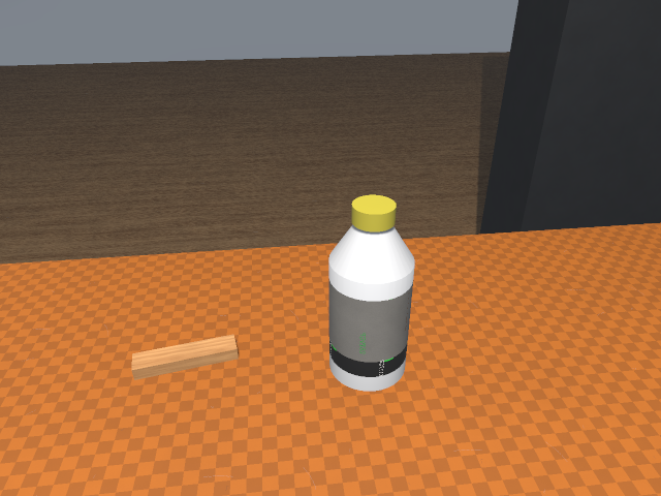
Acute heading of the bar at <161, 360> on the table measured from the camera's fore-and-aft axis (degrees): 73 deg
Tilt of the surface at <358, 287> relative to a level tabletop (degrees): 89 deg
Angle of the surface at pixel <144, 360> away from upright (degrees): 90 deg
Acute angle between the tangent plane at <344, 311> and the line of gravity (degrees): 0 deg
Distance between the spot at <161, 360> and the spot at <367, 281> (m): 0.185 meters
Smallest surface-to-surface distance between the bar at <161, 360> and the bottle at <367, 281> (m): 0.075 meters
